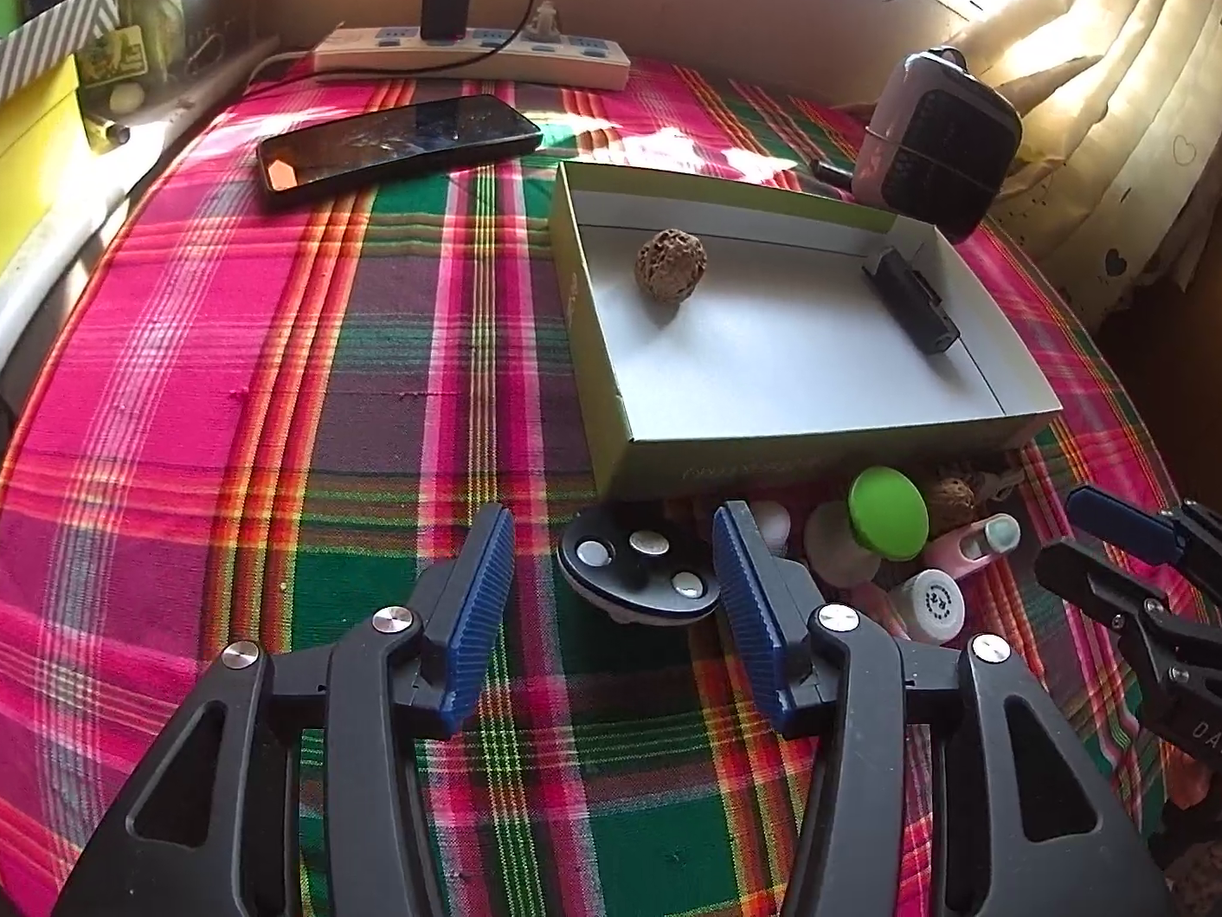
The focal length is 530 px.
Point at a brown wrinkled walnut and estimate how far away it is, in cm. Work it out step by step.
Pixel: (672, 261)
Endpoints: (650, 296), (689, 234)
Apparent size = sqrt((689 - 650)^2 + (296 - 234)^2) = 73 px
Actual size ≈ 3.0 cm
Depth = focal length * actual size / apparent size = 530 * 3.0 / 73 = 21.8 cm
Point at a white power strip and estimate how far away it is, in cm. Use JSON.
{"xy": [575, 62], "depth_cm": 36.3}
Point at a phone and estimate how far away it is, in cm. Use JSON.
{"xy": [427, 137], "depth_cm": 25.9}
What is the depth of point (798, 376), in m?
0.216
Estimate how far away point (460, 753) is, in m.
0.107
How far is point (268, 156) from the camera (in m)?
0.226
